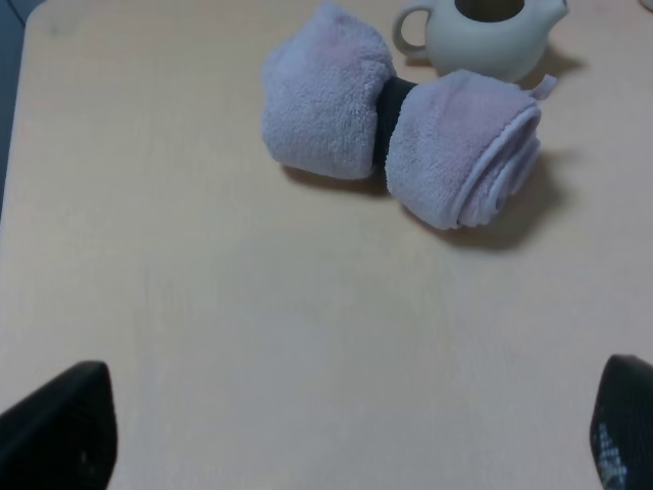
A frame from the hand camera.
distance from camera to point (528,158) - 383 mm
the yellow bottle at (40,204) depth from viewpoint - no yellow bottle visible
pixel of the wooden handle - not in the image
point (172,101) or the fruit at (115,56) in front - fruit not found
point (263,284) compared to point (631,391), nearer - point (631,391)
